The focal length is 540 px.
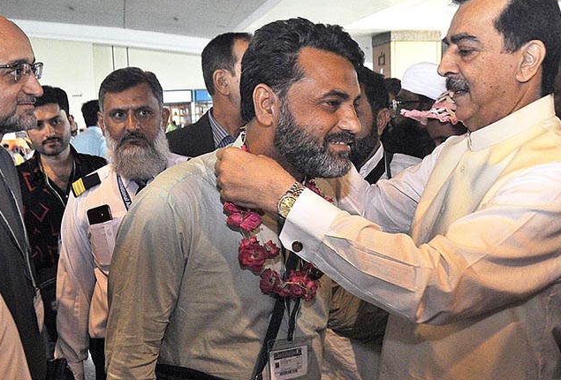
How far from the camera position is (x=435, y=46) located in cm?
1301

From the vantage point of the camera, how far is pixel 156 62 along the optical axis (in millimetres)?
17209

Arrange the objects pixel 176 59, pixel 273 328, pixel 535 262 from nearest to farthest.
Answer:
pixel 535 262, pixel 273 328, pixel 176 59

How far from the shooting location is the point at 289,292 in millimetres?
1534

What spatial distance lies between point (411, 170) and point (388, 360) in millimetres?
721

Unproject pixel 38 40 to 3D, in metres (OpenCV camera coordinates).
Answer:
(-6.29, -3.89, 13.89)

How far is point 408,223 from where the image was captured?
6.78ft

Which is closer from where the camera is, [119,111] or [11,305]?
[11,305]

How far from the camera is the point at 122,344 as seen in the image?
1.46m

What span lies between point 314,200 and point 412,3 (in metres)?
9.55

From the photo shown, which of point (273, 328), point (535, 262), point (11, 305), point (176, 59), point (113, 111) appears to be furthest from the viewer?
point (176, 59)

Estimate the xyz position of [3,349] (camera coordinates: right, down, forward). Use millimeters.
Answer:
(-529, 304, 1027)

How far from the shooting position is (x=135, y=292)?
147 centimetres

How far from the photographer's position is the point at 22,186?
10.1 ft

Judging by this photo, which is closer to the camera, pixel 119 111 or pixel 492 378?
pixel 492 378

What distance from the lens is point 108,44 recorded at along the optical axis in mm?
15474

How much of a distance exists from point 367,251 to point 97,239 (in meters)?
1.41

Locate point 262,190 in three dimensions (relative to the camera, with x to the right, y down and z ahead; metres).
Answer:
(-0.04, 0.00, 1.35)

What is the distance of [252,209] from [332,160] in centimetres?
28

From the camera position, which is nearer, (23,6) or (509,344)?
(509,344)

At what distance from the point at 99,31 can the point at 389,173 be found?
45.0 ft

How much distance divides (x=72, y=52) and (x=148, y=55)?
2.93 metres

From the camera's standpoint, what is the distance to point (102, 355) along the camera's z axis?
7.60ft
